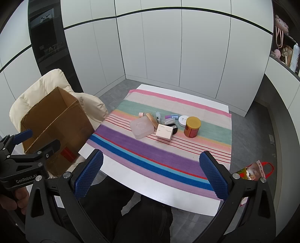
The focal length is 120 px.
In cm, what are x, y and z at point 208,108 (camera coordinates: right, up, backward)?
(28.6, 4.5, -52.1)

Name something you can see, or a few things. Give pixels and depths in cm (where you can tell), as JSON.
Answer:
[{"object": "white table", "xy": [169, 198], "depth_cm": 27.3}, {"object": "frosted square container", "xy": [141, 129], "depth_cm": 43.1}, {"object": "white round jar", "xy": [183, 120]}, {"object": "colourful bag", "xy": [255, 170]}, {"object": "gold lid", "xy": [192, 127], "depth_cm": 37.5}, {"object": "striped cloth", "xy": [150, 153], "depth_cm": 38.3}]

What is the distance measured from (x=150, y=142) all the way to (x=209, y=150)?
0.22m

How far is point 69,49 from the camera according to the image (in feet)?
2.67

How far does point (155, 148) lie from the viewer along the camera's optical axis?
0.40m

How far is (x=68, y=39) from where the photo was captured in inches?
29.14

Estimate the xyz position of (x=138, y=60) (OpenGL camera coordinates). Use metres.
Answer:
(-0.158, 0.769, -1.412)

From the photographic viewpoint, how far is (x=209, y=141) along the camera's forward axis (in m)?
0.40

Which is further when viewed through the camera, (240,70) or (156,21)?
(156,21)

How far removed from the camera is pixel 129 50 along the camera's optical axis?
1.36m

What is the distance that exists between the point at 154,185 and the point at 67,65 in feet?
4.30

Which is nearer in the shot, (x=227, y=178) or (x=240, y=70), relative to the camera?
(x=227, y=178)

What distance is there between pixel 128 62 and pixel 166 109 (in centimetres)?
130.5

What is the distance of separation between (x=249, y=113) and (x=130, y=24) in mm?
1883

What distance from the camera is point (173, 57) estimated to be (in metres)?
1.14

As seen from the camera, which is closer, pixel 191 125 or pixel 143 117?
pixel 191 125

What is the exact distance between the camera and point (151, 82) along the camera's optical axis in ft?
5.08

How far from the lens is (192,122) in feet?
1.28
